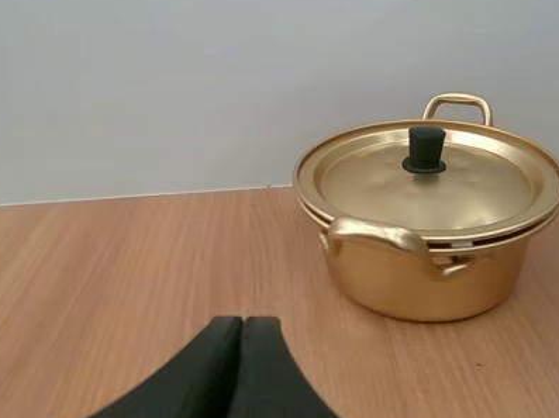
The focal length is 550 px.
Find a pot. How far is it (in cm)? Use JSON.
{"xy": [428, 235], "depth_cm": 28.8}
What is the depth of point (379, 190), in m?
0.340
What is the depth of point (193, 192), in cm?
51.1
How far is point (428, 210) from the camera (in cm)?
31.4
